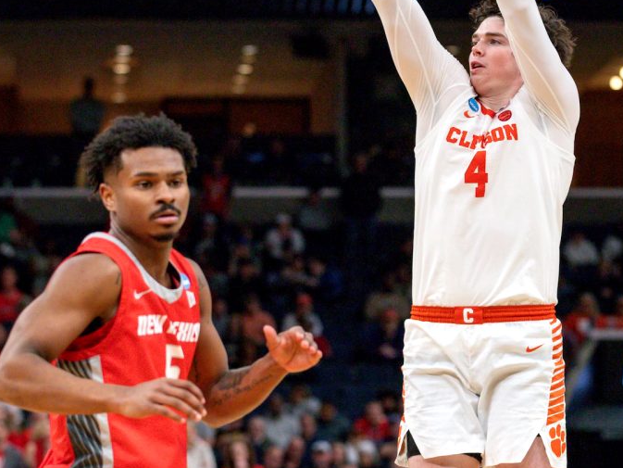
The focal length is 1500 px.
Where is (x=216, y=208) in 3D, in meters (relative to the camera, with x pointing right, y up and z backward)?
(-1.55, 0.42, -24.44)

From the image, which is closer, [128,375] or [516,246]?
[128,375]

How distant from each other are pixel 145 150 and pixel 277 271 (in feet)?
61.3

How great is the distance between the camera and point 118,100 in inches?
1323

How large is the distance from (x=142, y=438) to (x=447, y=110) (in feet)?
6.57

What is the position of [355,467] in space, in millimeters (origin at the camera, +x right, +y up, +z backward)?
(499, -2668, -17282)

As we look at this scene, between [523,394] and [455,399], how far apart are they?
262 millimetres

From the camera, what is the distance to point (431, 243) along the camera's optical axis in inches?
235

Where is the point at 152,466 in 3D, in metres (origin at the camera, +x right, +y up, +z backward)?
(-0.52, -0.76, -4.93)

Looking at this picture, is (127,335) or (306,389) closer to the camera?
(127,335)

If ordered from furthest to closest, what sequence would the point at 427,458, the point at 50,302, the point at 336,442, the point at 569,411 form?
1. the point at 569,411
2. the point at 336,442
3. the point at 427,458
4. the point at 50,302

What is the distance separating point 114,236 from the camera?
5.05 metres

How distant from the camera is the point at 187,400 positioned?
4.29 metres

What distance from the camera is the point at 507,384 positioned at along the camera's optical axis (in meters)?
5.81

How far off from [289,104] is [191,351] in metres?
29.6

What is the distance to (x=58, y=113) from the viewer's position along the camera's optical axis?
113 ft

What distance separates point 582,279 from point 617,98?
425 inches

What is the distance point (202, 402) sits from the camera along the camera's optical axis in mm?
4276

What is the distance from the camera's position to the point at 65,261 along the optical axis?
4934mm

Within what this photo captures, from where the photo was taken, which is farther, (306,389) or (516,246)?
(306,389)

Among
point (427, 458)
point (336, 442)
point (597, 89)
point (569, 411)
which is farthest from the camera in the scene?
point (597, 89)

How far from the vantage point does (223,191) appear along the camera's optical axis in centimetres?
2471

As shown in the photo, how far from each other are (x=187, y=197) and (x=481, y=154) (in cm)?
135
